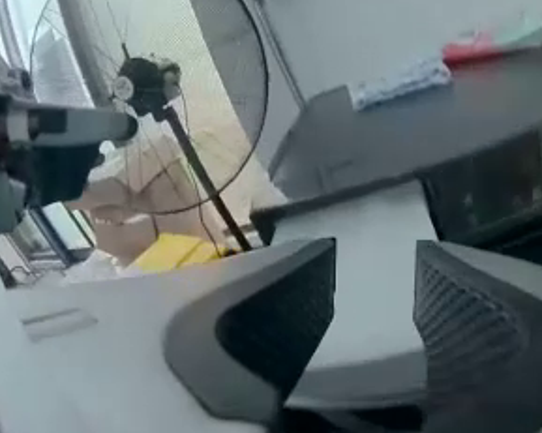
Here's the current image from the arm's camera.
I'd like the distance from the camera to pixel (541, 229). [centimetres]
About 24.6 cm.
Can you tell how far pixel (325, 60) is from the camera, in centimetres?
About 86.5 cm.
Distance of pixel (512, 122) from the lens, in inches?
About 8.4 in.
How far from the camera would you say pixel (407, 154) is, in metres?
About 0.281 m.
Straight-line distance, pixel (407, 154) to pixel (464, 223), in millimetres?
About 100 mm.
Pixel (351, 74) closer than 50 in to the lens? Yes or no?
Yes.
